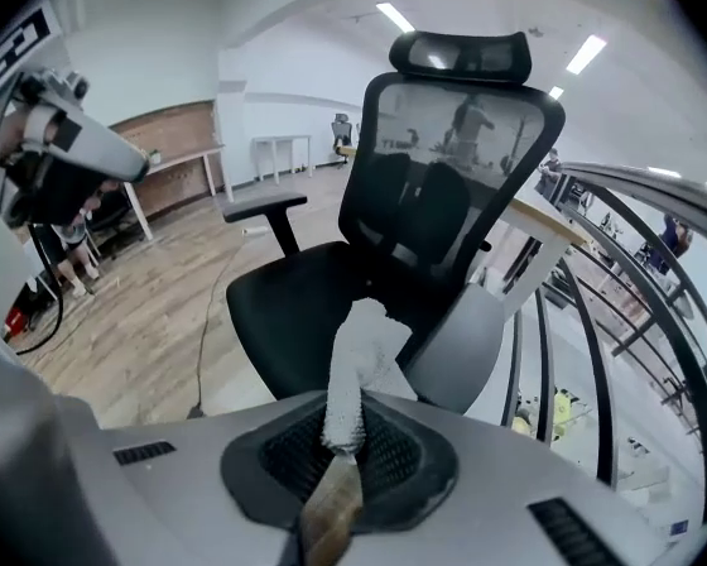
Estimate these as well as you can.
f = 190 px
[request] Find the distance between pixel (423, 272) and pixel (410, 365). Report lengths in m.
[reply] It comes to 0.365 meters.
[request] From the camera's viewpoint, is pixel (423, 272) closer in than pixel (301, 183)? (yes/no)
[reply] Yes.
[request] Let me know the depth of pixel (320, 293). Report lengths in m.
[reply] Depth: 0.501 meters.
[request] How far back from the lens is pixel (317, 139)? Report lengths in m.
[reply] It's 3.478 meters away.
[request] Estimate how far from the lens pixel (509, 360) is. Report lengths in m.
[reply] About 0.656 meters from the camera.
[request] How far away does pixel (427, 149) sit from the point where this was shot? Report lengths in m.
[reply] Approximately 0.403 meters.
